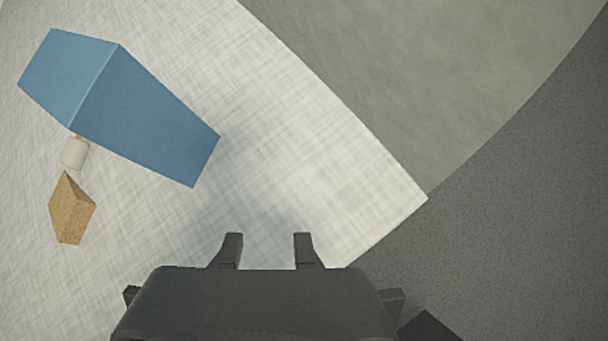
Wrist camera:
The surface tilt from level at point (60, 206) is 19°.
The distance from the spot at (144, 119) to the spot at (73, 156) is 15.4 cm.
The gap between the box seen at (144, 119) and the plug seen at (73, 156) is 4.1 cm.
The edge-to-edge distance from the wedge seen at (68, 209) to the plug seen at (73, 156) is 1.0 cm.
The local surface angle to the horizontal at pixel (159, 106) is 90°.
